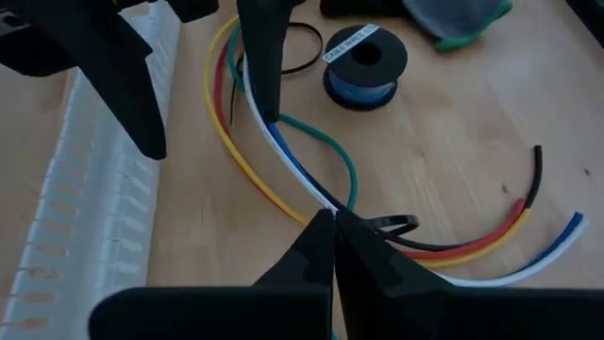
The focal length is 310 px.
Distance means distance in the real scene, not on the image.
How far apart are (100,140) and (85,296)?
0.118 m

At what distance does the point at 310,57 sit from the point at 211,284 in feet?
0.737

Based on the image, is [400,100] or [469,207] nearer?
[469,207]

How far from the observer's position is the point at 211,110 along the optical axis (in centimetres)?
27.7

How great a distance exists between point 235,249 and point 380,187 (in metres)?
0.123

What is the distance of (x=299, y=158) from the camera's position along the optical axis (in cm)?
25.9

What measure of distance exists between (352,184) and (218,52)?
190 mm

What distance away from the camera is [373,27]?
0.270 m

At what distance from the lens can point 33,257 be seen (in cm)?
17.6

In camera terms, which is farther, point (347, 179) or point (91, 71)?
point (347, 179)

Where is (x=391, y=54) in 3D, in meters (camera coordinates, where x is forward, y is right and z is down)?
(0.259, 0.073, -0.099)

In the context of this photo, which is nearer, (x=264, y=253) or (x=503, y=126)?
(x=264, y=253)

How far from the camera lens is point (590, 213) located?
0.786ft

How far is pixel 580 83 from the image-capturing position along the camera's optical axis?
0.961 ft

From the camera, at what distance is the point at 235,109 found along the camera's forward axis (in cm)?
27.9

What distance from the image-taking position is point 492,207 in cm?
24.2

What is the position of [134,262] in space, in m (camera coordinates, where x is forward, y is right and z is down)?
(0.201, -0.113, 0.060)

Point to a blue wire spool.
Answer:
(364,64)
